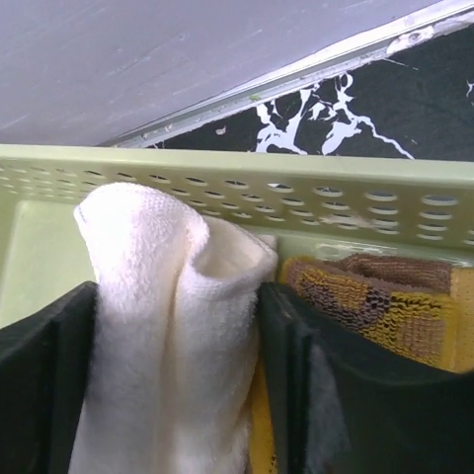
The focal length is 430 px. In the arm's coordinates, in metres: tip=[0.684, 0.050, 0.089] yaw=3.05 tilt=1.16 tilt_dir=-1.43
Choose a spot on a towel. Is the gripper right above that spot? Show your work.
Towel: at (183, 266)
Going straight down, the gripper lands at: (179, 290)
Gap right in the picture ≈ 0.013 m
Gap up in the picture ≈ 0.005 m
Picture right, in the arm's axes = (cos(yaw), sin(yaw)) = (cos(3.05), sin(3.05)) = (-0.996, 0.091)
Picture up, in the arm's axes = (-sin(yaw), cos(yaw)) = (-0.091, -0.996)
Move = gap right × picture right + gap up × picture up = 0.013 × (-0.996, 0.091) + 0.005 × (-0.091, -0.996) = (-0.013, -0.004) m
Goal = tip + move = (0.684, 0.050) + (-0.013, -0.004) = (0.671, 0.046) m
Length of the move = √((-0.013)² + (-0.004)²) = 0.014 m
Lined up (within 0.02 m)? 0.014 < 0.02, so yes
